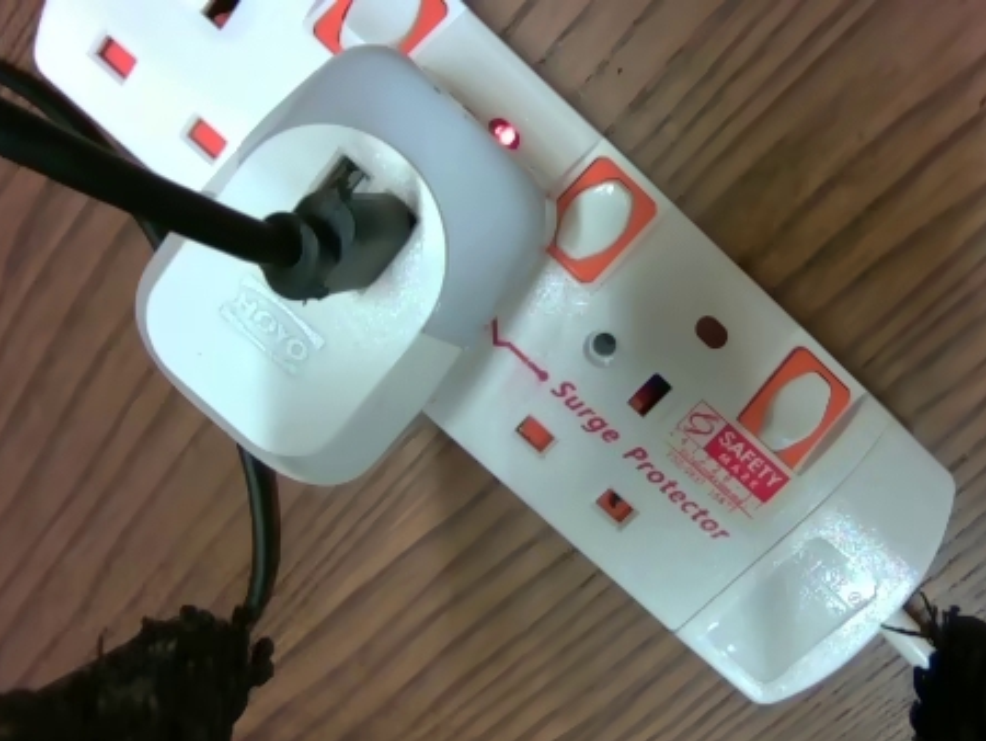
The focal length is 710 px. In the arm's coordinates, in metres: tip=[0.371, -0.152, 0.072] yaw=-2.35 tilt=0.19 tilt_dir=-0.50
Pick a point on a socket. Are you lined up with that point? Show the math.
Socket: pixel (662, 439)
Spot straight below the gripper: (607, 501)
Error right in the picture ~ 0.011 m
Error up in the picture ~ 0.013 m
Picture right, in the arm's axes = (cos(yaw), sin(yaw)) = (cos(-2.35), sin(-2.35)) = (-0.703, -0.711)
Picture up, in the arm's axes = (-sin(yaw), cos(yaw)) = (0.711, -0.703)
Move = error right * picture right + error up * picture up = 0.011 * (-0.703, -0.711) + 0.013 * (0.711, -0.703) = (0.002, -0.017) m
New position = tip + move = (0.371, -0.152) + (0.002, -0.017) = (0.373, -0.169) m
Distance to move = sqrt(0.002**2 + (-0.017)**2) = 0.017 m
Lined up (within 0.02 m)? 0.017 < 0.02, so yes
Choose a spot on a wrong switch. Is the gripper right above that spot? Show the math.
Wrong switch: pixel (599, 220)
Spot straight below the gripper: (607, 501)
Error right in the picture ~ -0.002 m
Error up in the picture ~ 0.056 m
Picture right, in the arm's axes = (cos(yaw), sin(yaw)) = (cos(-2.35), sin(-2.35)) = (-0.703, -0.711)
Picture up, in the arm's axes = (-sin(yaw), cos(yaw)) = (0.711, -0.703)
Move = error right * picture right + error up * picture up = -0.002 * (-0.703, -0.711) + 0.056 * (0.711, -0.703) = (0.041, -0.038) m
New position = tip + move = (0.371, -0.152) + (0.041, -0.038) = (0.412, -0.190) m
Distance to move = sqrt(0.041**2 + (-0.038)**2) = 0.056 m
Lined up (within 0.02 m)? 0.056 >= 0.02, so no
